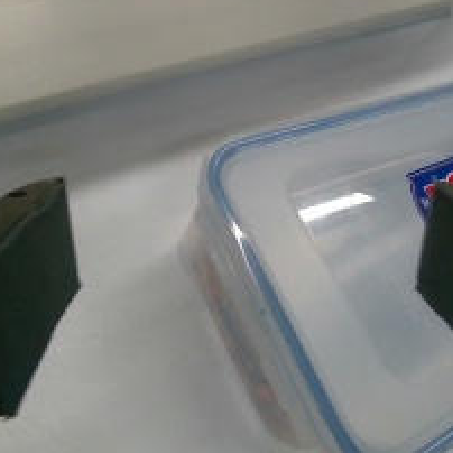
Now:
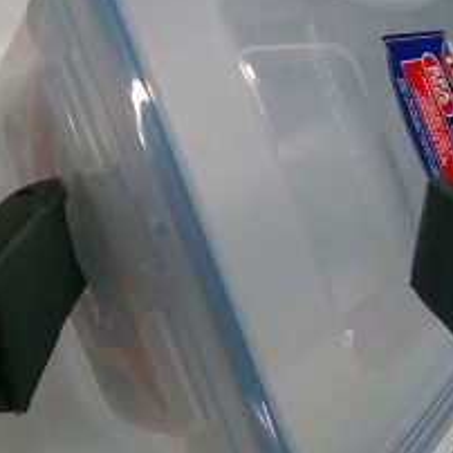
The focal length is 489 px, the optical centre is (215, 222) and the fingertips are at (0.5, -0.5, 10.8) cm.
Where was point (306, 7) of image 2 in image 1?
[343, 175]
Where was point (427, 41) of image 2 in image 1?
[452, 163]
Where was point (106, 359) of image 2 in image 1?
[258, 395]
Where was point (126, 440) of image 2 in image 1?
out of view
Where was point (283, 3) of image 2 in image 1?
[328, 176]
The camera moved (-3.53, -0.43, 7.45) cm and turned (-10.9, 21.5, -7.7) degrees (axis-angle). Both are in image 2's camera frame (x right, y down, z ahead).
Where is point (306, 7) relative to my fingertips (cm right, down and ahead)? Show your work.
Same point in image 1: (343, 175)
Lens distortion: small
With the camera's turn undone = (343, 175) rotated by (10.9, -21.5, 7.7) degrees = (169, 86)
Shift in x = 169 − 306 = -137 px
Pixels from centre = 169 − 215 = -46 px
Depth = (focal length × move right − pixels from centre × move ahead) / shift = (489 × (-3.53) − (-46) × 7.45) / (-137) = (-1726.17 − (-342.7)) / (-137) = -1383.47 / (-137) = 10.1 cm
Right of the camera = (x − centre x) × depth / focal length = (306 − 215) × 10.1 / 489 = 1.9 cm
Down from the camera = (y − centre y) × depth / focal length = (7 − 222) × 10.1 / 489 = -4.4 cm
Offset = (right, down, depth) − fingertips = (1.9, -4.4, 10.1) − (0.5, -0.5, 10.8) = (1.4, -3.9, -0.7) cm
Between the fingers? no
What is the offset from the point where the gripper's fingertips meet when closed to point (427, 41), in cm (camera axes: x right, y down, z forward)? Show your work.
Same point in image 1: (452, 163)
Lens distortion: small
With the camera's turn undone = (452, 163) rotated by (10.9, -21.5, 7.7) degrees = (268, 95)
Shift in x = 268 − 427 = -159 px
Pixels from centre = 268 − 215 = 53 px
Depth = (focal length × move right − pixels from centre × move ahead) / shift = (489 × (-3.53) − 53 × 7.45) / (-159) = (-1726.17 − 394.85) / (-159) = -2121.02 / (-159) = 13.3 cm
Right of the camera = (x − centre x) × depth / focal length = (427 − 215) × 13.3 / 489 = 5.8 cm
Down from the camera = (y − centre y) × depth / focal length = (41 − 222) × 13.3 / 489 = -4.9 cm
Offset = (right, down, depth) − fingertips = (5.8, -4.9, 13.3) − (0.5, -0.5, 10.8) = (5.3, -4.4, 2.5) cm
Between the fingers? no
